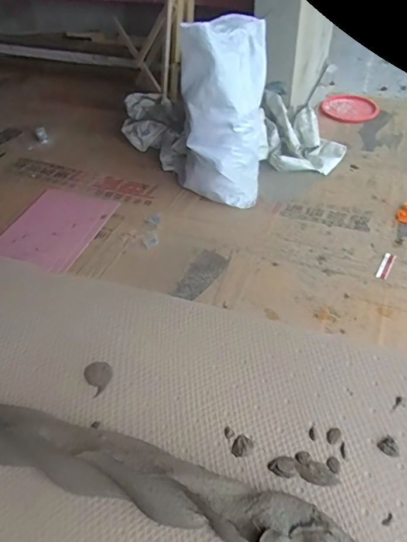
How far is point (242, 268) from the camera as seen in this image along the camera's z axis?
1593 mm

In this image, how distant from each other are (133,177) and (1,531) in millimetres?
1699

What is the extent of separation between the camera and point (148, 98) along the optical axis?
2.309 metres

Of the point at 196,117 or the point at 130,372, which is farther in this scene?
the point at 196,117

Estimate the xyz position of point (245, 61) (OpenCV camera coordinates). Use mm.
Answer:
(165, -829, 1657)

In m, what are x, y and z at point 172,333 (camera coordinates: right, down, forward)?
(-0.067, 0.136, 0.907)

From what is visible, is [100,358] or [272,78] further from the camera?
[272,78]

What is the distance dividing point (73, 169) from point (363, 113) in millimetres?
1725

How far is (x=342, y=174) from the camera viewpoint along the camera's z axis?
2.032m

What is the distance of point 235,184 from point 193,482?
4.550ft

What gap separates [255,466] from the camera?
2.307 feet

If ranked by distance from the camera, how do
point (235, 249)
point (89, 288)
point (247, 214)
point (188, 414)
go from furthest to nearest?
point (247, 214) → point (235, 249) → point (89, 288) → point (188, 414)

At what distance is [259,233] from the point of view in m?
1.724

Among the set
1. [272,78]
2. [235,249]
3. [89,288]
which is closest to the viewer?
[89,288]

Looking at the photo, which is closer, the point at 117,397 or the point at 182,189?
the point at 117,397

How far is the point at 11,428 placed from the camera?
730mm

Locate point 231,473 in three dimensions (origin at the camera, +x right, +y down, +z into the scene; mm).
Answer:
(47, 337, 699)

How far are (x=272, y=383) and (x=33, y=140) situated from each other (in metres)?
2.230

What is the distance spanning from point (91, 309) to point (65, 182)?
4.465 ft

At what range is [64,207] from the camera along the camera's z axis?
1910 millimetres

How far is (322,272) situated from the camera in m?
1.564

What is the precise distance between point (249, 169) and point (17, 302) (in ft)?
3.827

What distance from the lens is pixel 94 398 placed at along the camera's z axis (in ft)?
2.673
